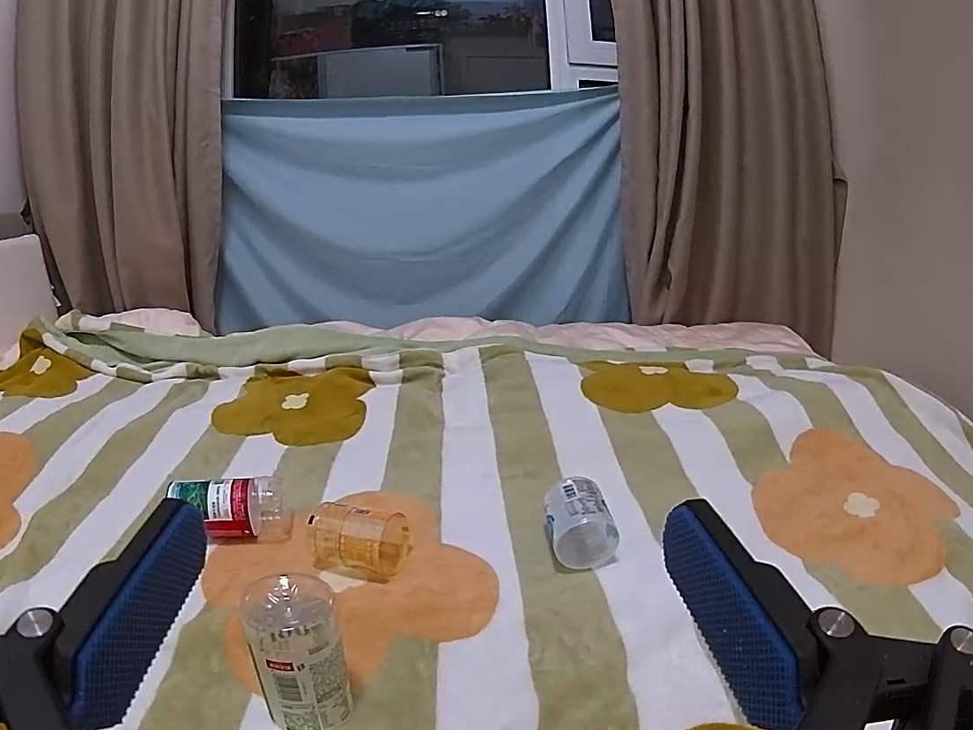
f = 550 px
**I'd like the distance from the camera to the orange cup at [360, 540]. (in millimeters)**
467 millimeters from the camera.

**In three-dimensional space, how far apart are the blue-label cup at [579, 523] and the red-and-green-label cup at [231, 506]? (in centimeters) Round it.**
They're about 34 centimeters apart.

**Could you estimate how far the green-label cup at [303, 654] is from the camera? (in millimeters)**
Its depth is about 282 millimeters.

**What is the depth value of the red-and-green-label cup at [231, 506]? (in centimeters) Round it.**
Maybe 51 centimeters.

